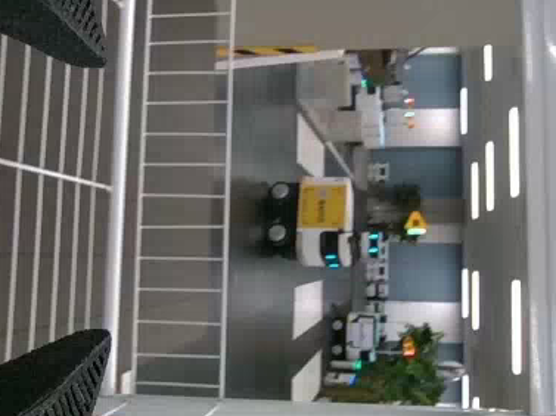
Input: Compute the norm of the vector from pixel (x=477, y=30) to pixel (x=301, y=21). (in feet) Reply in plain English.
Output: About 2.1 feet, straight-line.
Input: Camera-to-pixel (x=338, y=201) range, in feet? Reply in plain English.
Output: Somewhere near 15.7 feet.
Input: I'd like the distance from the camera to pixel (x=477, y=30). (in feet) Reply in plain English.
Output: Close to 6.7 feet.
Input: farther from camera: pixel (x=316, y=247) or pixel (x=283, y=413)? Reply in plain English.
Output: Pixel (x=316, y=247) is further away.
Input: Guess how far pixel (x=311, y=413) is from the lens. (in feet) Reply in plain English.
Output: Roughly 1.5 feet.
